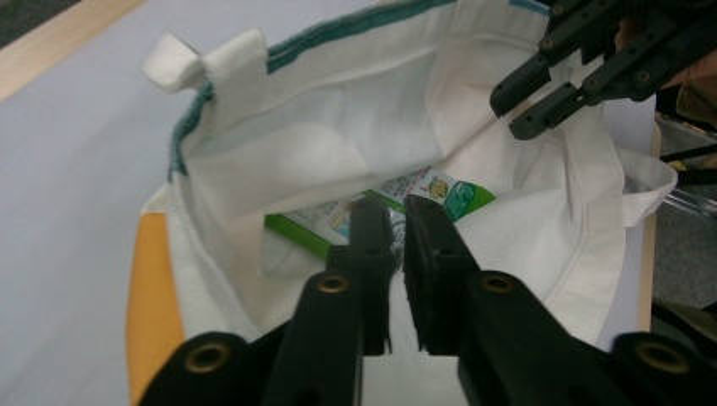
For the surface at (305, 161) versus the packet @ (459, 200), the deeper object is the packet @ (459, 200).
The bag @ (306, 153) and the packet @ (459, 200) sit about 12.0 cm from each other.
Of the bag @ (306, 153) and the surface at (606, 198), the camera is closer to the bag @ (306, 153).
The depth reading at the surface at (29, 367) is 20.0 cm.
